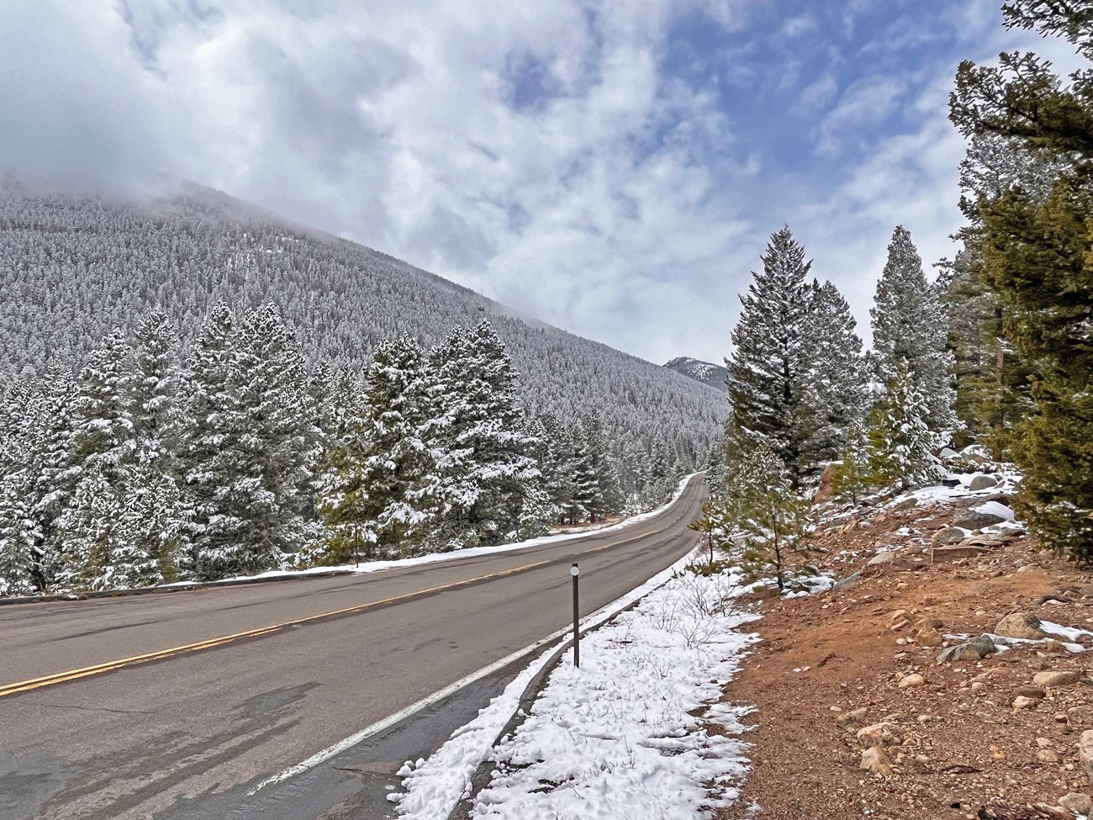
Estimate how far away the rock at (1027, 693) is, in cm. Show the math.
Endpoints: (1013, 690), (1045, 693)
Actual span ≈ 22.8 cm
Apparent span = √((1045 - 1013)² + (693 - 690)²) = 32 px
Focal length ≈ 570 px
Depth = focal length · actual span / apparent span = 570 · 22.8 / 32 = 406.1 cm
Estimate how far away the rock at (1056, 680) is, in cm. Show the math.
Endpoints: (1032, 679), (1079, 679)
Actual span ≈ 32.5 cm
Apparent span = 1079 - 1032 = 47 px
Depth = focal length · actual span / apparent span = 570 · 32.5 / 47 = 394.1 cm
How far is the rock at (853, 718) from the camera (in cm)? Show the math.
Endpoints: (836, 723), (868, 710)
Actual span ≈ 25.9 cm
Apparent span = √((868 - 836)² + (723 - 710)²) = 35 px
Depth = focal length · actual span / apparent span = 570 · 25.9 / 35 = 421.8 cm
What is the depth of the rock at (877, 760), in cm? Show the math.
Endpoints: (860, 764), (890, 764)
Actual span ≈ 19.4 cm
Apparent span = 890 - 860 = 30 px
Depth = focal length · actual span / apparent span = 570 · 19.4 / 30 = 368.6 cm
